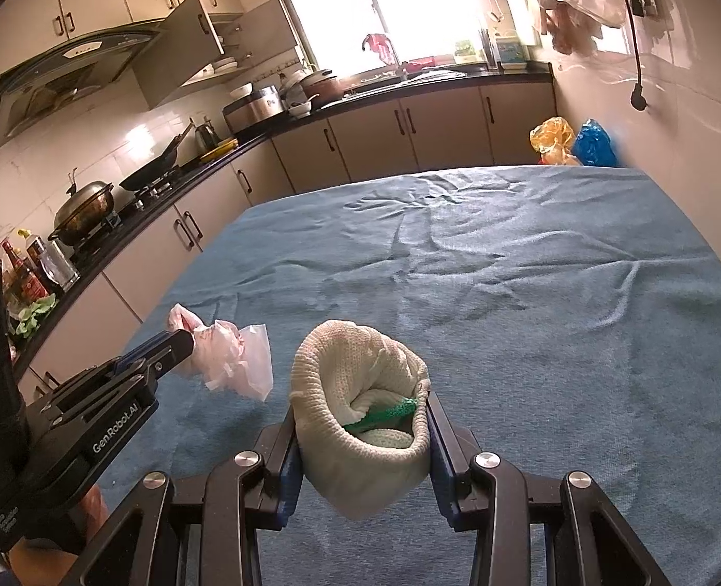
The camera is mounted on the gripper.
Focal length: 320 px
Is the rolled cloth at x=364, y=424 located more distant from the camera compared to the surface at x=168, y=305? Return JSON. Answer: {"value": false}
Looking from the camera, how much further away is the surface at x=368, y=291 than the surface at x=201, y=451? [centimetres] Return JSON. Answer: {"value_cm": 8.4}
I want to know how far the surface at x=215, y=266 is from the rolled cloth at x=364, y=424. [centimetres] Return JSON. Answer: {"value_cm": 40.5}
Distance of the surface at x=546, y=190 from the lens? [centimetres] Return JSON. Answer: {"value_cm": 32.6}
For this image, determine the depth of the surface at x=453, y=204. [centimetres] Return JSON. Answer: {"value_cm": 35.3}
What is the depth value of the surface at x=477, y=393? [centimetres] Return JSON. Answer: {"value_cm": 17.3}
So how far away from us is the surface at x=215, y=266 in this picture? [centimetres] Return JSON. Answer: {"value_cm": 43.2}
